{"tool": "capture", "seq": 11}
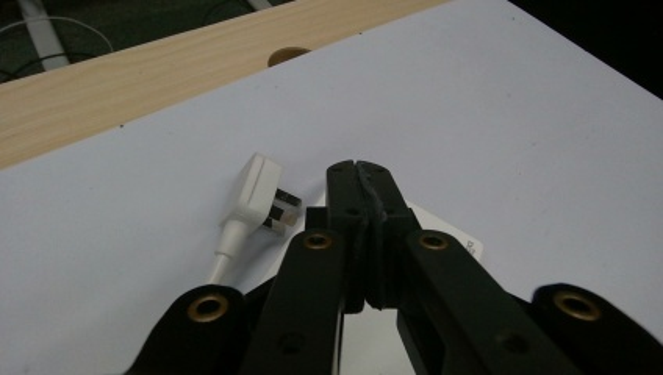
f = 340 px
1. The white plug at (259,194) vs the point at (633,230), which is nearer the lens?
the white plug at (259,194)
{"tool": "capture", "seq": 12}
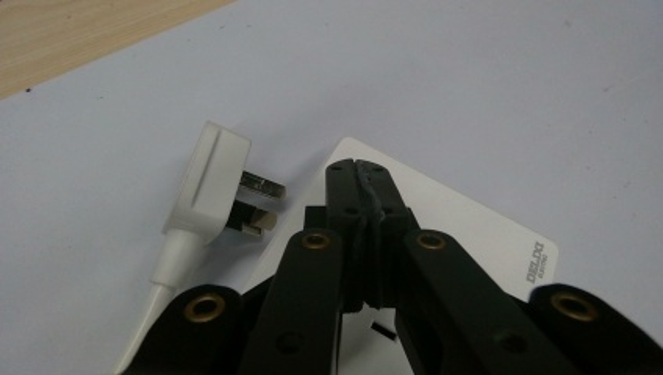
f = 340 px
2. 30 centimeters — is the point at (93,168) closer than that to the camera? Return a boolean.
true
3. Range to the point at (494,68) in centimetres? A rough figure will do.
18 centimeters
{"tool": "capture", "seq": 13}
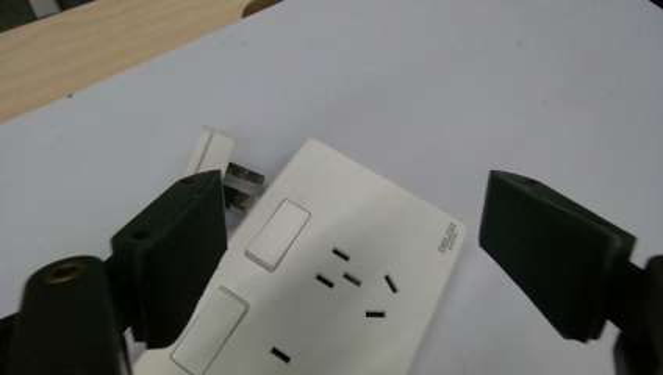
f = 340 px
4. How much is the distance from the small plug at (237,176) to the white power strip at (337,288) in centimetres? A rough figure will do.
7 centimeters
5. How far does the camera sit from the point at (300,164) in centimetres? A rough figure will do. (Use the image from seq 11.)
21 centimeters
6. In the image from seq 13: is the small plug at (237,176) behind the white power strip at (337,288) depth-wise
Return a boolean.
true
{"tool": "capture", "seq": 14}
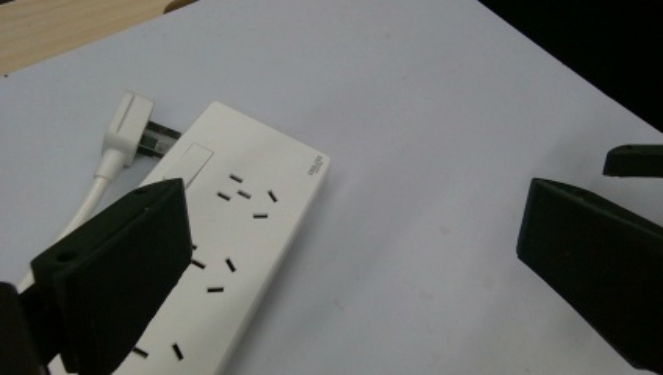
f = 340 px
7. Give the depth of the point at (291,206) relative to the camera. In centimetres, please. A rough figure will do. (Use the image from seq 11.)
19 centimeters
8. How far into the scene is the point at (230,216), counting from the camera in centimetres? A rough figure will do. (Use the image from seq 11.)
16 centimeters
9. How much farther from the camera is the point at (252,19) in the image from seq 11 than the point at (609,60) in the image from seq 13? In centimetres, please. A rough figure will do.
8 centimeters
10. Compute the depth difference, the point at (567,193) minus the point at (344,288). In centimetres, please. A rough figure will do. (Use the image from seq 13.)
6 centimeters
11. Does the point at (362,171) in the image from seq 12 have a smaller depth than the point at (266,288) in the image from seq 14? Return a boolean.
true
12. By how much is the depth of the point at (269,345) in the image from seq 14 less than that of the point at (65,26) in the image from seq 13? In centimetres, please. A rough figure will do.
6 centimeters
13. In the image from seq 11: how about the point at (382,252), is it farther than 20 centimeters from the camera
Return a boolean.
false
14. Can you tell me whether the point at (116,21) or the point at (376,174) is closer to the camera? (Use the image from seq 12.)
the point at (376,174)
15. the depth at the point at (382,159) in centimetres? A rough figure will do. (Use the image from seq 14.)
25 centimeters
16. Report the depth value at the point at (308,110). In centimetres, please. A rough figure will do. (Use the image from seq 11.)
24 centimeters
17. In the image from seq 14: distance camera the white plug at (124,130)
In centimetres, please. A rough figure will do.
19 centimeters
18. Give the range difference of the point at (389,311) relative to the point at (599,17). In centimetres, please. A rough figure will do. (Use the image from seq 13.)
-13 centimeters
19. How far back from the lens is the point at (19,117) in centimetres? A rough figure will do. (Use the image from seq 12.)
14 centimeters
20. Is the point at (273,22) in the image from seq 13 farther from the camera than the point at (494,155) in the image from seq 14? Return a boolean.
false
